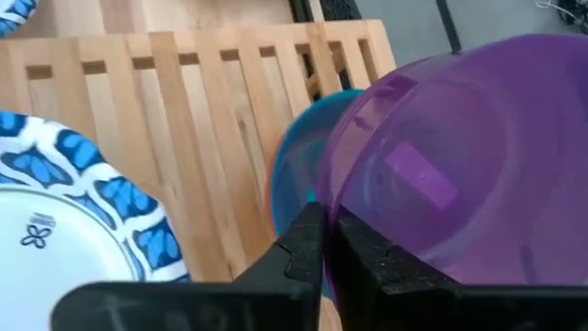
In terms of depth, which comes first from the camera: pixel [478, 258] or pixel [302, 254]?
pixel [302, 254]
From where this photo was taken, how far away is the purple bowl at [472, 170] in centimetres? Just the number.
13.8
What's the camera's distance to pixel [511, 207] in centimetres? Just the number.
14.2
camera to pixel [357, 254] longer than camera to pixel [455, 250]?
No.
